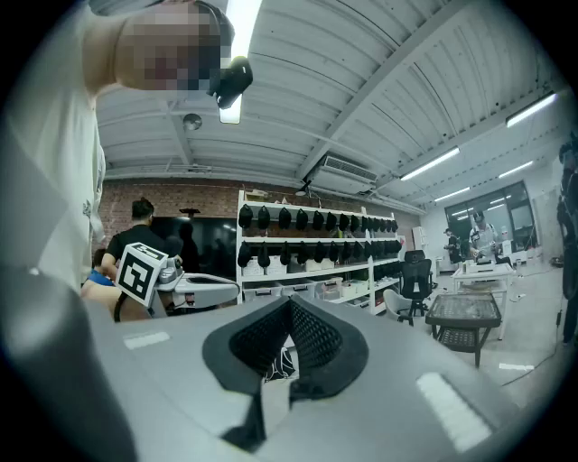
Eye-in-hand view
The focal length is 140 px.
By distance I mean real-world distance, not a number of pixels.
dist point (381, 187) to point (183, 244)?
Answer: 380 centimetres
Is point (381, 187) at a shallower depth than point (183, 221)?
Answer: No
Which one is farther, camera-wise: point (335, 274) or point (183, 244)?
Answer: Point (335, 274)
